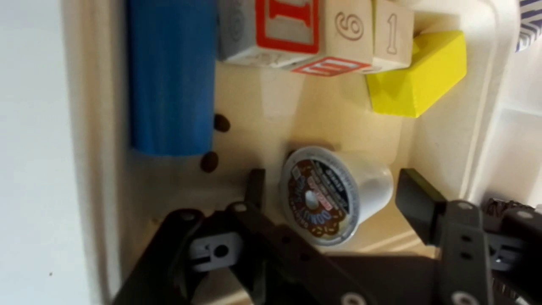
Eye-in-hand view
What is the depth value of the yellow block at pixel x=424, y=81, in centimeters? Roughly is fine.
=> In camera coordinates, the yellow block at pixel x=424, y=81 has a depth of 18 cm.
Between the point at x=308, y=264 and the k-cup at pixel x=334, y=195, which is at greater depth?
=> Looking at the point at x=308, y=264 and the k-cup at pixel x=334, y=195, the one further back is the k-cup at pixel x=334, y=195.
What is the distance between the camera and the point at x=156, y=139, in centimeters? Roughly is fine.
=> Relative to the camera, the point at x=156, y=139 sits at a depth of 11 cm.
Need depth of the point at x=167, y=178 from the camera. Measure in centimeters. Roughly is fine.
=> From the viewpoint of this photo, the point at x=167, y=178 is 14 cm away.
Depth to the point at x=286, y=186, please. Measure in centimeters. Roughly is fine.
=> The z-distance from the camera to the point at x=286, y=186 is 16 cm.
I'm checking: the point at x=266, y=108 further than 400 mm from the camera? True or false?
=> false
